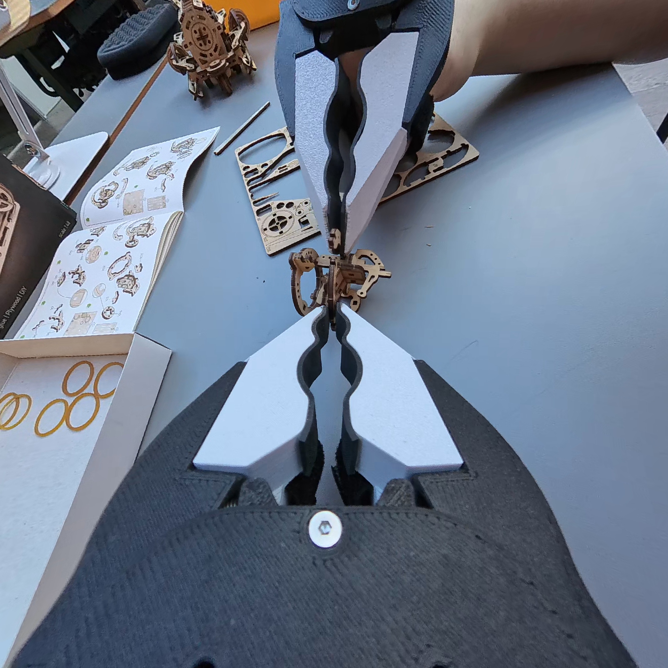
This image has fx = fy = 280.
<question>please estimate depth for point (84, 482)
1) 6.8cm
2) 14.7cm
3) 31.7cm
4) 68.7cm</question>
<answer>2</answer>
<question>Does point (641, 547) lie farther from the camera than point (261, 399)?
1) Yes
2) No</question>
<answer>1</answer>
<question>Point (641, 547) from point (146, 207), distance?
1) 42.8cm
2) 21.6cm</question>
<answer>1</answer>
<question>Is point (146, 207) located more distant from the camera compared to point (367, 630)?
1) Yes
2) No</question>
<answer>1</answer>
